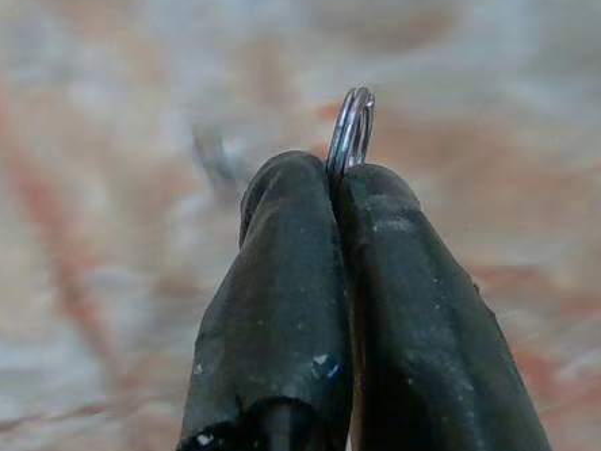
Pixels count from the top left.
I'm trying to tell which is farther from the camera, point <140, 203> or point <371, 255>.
Point <140, 203>.
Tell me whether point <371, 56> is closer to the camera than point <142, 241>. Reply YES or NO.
YES.
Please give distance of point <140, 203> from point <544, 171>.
8.5 in.
